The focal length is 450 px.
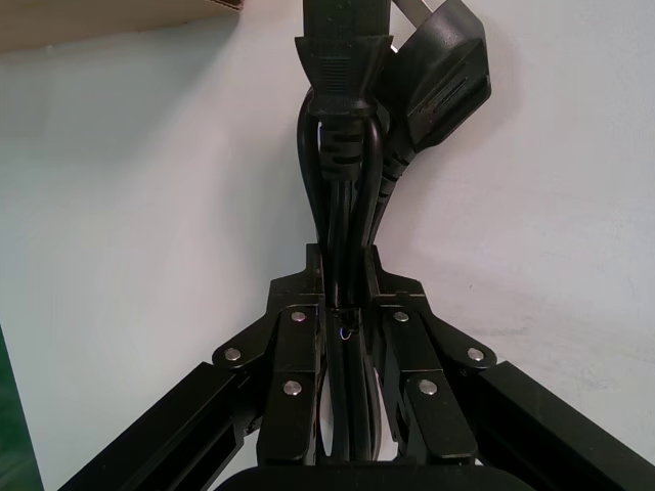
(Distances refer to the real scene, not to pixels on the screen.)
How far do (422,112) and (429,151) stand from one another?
1.29 inches

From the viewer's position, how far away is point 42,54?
229mm

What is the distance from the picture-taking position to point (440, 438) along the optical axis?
0.08 m

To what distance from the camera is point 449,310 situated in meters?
0.18

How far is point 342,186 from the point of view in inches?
5.37

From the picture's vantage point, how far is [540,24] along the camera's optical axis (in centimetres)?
14.2

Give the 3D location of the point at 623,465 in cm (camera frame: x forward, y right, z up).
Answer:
(7.5, 5.0, -3.7)

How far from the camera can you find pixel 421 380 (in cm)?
9.4

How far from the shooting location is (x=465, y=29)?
12.6cm

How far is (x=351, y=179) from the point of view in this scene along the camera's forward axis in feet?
0.44

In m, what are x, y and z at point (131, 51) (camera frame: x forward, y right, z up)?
(0.208, -0.092, 0.091)

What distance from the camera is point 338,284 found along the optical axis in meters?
0.15

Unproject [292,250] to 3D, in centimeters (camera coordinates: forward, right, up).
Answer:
(20.4, -1.6, -0.2)
